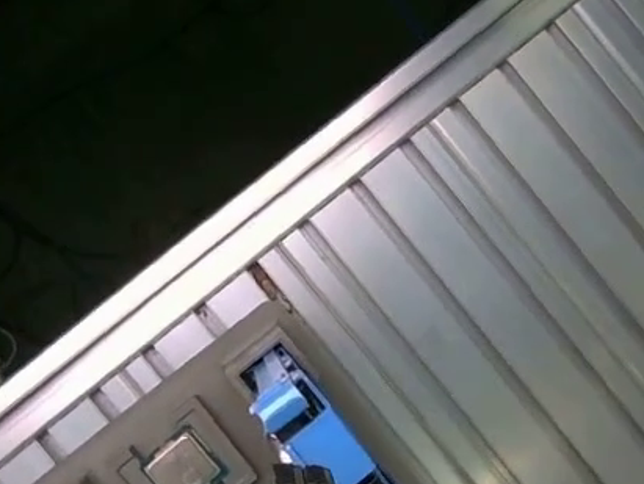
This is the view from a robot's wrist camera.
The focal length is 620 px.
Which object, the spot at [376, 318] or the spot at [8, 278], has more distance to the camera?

the spot at [8, 278]

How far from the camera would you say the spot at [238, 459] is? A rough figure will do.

~346 mm

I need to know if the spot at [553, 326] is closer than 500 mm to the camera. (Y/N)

Y

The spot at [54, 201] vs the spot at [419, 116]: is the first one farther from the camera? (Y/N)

Y

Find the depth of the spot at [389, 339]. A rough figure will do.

~383 mm

